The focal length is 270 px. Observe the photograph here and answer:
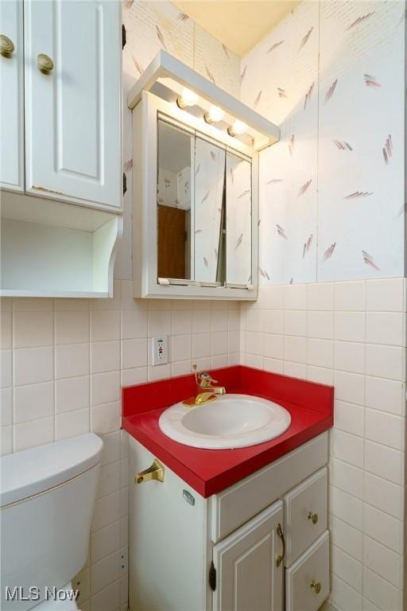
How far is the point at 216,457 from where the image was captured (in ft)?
2.50

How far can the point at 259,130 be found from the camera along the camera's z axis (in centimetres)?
119

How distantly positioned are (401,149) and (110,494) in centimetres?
158

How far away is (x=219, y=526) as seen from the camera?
27.6 inches

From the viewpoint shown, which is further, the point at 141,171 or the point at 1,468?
the point at 141,171

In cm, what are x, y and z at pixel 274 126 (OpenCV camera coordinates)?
(32, -81, 123)

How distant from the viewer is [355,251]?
100cm

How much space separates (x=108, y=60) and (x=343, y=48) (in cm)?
88

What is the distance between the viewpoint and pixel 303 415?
1067 millimetres

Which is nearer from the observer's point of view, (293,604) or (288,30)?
(293,604)

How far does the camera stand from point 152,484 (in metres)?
0.92

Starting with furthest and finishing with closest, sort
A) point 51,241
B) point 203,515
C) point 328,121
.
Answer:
point 328,121 > point 51,241 > point 203,515

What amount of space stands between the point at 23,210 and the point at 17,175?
0.52ft

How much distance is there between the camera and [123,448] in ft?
3.46

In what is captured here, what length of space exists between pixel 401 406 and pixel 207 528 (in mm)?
717

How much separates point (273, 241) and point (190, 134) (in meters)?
0.59

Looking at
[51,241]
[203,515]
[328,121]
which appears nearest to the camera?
[203,515]

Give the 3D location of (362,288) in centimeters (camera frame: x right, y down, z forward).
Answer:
(58, -6, 99)

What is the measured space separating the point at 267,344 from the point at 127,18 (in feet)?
4.73

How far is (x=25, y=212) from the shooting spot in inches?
30.7

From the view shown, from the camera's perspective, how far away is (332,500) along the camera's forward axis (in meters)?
1.09

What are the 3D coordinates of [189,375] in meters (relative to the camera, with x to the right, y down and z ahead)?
(-0.06, 0.31, 1.23)
